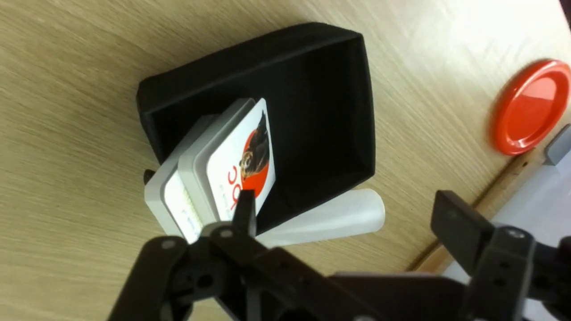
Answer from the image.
What's the camera's distance to point x=455, y=210?
14.0 centimeters
Is point x=349, y=130 nearer to the camera than point x=227, y=216, or the other way round?
point x=227, y=216
Work out how far point x=227, y=216 is from point x=455, y=210.
14.6 centimeters
Point x=493, y=133 and point x=394, y=281: distance?
45.2 centimeters
From the camera, how far is point x=394, y=281?
9.4 centimeters
Along the viewing direction, how far away is point x=493, y=133?
45.7 centimeters
closest to cam between point x=184, y=18 and point x=62, y=240?
point x=184, y=18
